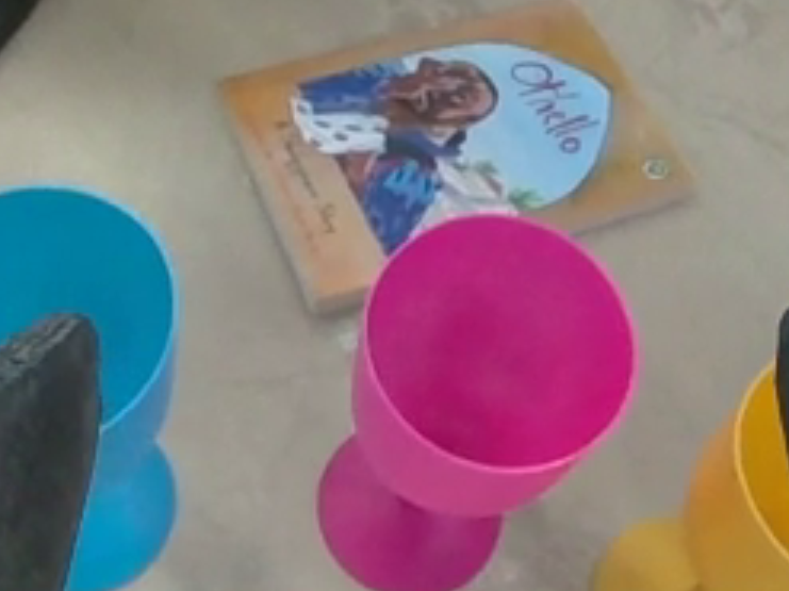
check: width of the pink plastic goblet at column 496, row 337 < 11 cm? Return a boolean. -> true
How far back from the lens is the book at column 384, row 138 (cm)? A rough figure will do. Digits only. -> 59
